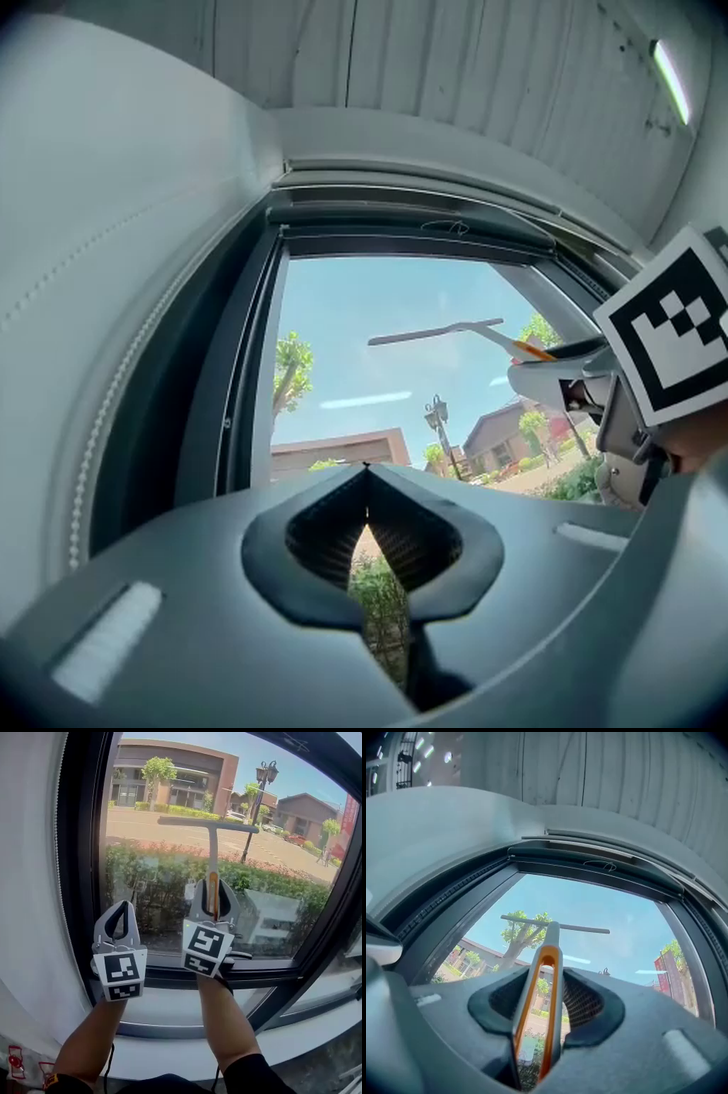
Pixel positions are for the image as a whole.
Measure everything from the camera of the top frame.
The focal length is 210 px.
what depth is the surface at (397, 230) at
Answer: 407mm
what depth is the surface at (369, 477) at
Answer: 95mm
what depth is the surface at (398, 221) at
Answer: 408mm
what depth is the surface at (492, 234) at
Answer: 455mm
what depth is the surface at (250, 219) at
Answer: 311mm
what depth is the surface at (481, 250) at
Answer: 468mm
